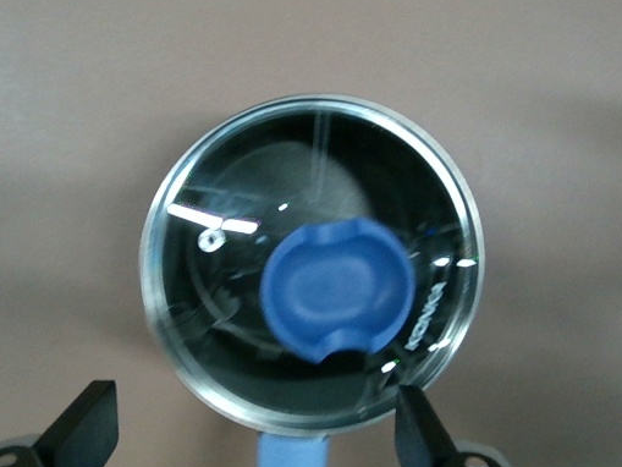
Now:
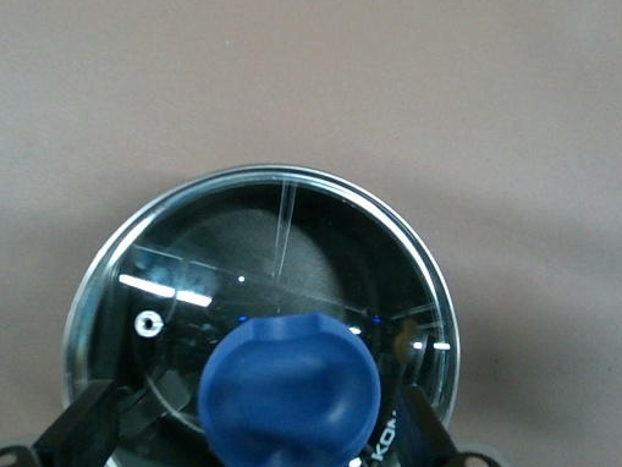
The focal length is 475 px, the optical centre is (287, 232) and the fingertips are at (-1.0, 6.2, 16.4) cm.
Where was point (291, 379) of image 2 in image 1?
[338, 274]
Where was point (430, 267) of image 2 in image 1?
[458, 186]
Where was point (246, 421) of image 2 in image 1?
[302, 310]
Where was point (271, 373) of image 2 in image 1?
[322, 270]
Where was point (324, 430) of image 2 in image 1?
[368, 315]
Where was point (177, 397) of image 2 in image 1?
[228, 308]
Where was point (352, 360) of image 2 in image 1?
[390, 256]
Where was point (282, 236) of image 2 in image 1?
[319, 163]
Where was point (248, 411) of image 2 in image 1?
[303, 302]
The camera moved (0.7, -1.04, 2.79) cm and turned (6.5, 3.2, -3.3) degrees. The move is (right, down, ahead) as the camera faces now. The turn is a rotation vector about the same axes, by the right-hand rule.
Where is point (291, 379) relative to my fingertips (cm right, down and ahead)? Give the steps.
Same point in image 1: (338, 274)
Lens distortion: small
Without the rotation = (338, 274) rotated by (-6.5, -3.2, 3.3) degrees = (308, 331)
Shift in y = 331 - 379 = -48 px
Pixels from centre = 331 - 232 = 99 px
Depth = (focal length * move down - pixels from centre * move ahead) / shift = (475 * (-1.04) - 99 * 2.79) / (-48) = (-494 - 276.21) / (-48) = -770.21 / (-48) = 16.0 cm
Right of the camera = (x - centre x) * depth / focal length = (291 - 287) * 16.0 / 475 = 0.1 cm
Down from the camera = (y - centre y) * depth / focal length = (379 - 232) * 16.0 / 475 = 5.0 cm
Offset = (right, down, depth) - fingertips = (0.1, 5.0, 16.0) - (-1.0, 6.2, 16.4) = (1.1, -1.2, -0.4) cm
Would closing now pinch that exact spot? maybe
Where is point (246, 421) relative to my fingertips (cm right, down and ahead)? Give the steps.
Same point in image 1: (302, 310)
Lens distortion: small
Without the rotation = (302, 310) rotated by (-6.5, -3.2, 3.3) degrees = (269, 367)
Shift in y = 367 - 421 = -54 px
Pixels from centre = 367 - 232 = 135 px
Depth = (focal length * move down - pixels from centre * move ahead) / shift = (475 * (-1.04) - 135 * 2.79) / (-54) = (-494 - 376.65) / (-54) = -870.65 / (-54) = 16.1 cm
Right of the camera = (x - centre x) * depth / focal length = (246 - 287) * 16.1 / 475 = -1.4 cm
Down from the camera = (y - centre y) * depth / focal length = (421 - 232) * 16.1 / 475 = 6.4 cm
Offset = (right, down, depth) - fingertips = (-1.4, 6.4, 16.1) - (-1.0, 6.2, 16.4) = (-0.4, 0.2, -0.3) cm
Would closing now pinch that exact spot? yes
